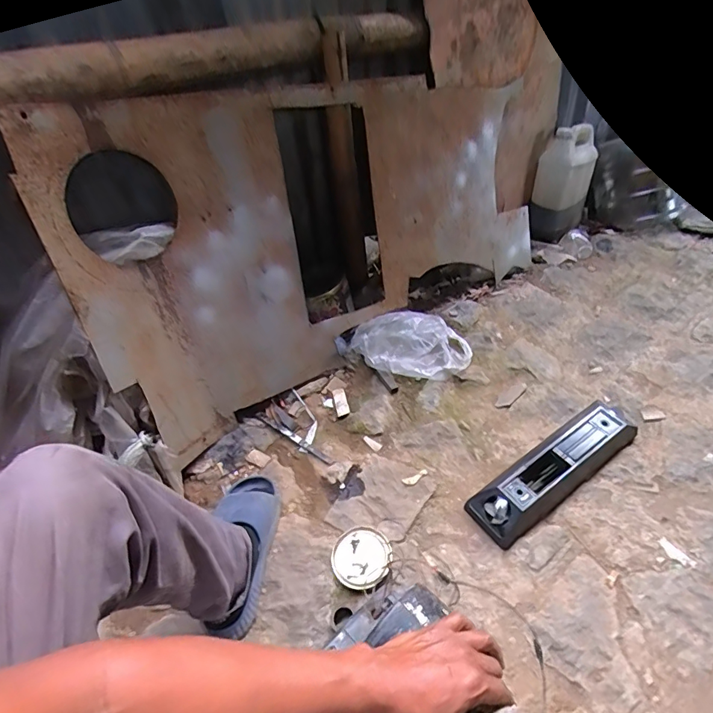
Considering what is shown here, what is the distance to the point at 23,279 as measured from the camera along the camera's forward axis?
773 mm

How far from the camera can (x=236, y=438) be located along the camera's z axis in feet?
3.289

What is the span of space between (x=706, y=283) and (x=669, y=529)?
2.547 ft

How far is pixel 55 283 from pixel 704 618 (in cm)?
113.7

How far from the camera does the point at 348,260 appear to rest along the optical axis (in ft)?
4.295

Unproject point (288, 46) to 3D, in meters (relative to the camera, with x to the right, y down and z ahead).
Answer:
(-0.125, -0.566, 0.838)

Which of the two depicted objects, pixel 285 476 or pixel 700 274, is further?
pixel 700 274

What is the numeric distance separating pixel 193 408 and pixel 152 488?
1.425 feet

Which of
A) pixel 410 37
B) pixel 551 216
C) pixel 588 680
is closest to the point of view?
pixel 588 680

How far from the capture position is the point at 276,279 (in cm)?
96.6

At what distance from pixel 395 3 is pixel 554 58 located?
52.2cm

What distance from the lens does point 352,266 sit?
1.330 meters

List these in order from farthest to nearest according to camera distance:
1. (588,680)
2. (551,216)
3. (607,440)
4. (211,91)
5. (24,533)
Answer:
(551,216) → (607,440) → (211,91) → (588,680) → (24,533)

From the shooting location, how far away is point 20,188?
0.574 meters

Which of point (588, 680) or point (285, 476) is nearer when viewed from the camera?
point (588, 680)

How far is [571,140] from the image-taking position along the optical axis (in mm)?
1319

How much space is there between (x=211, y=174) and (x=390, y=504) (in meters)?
0.685

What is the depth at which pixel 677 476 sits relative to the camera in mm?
891

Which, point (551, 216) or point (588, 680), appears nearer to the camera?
point (588, 680)

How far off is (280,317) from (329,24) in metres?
0.567

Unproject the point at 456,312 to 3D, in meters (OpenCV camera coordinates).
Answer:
(0.273, -0.120, 1.259)

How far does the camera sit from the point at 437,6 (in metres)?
0.983

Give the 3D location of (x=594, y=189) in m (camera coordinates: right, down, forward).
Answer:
(0.799, -0.560, 1.545)
